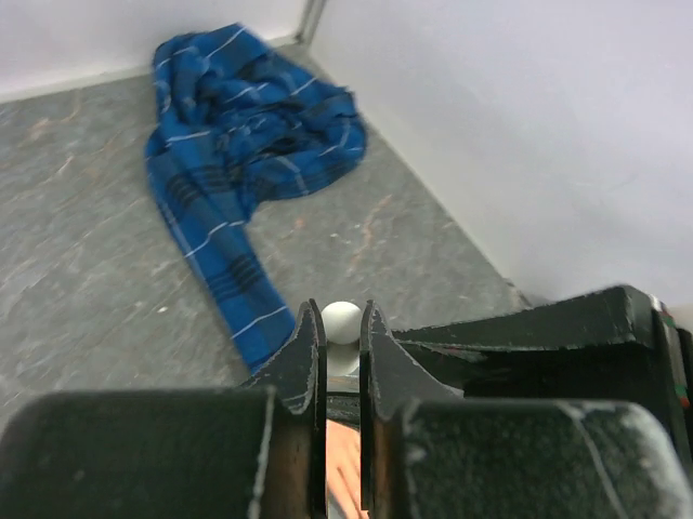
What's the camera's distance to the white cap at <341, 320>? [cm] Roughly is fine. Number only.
13

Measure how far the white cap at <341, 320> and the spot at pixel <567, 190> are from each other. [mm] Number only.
647

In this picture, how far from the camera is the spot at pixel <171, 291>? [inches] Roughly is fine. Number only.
20

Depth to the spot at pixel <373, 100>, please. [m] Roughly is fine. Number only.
0.84

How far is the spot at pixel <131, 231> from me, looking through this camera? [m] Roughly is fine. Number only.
0.53

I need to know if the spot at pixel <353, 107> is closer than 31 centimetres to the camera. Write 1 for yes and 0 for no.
0

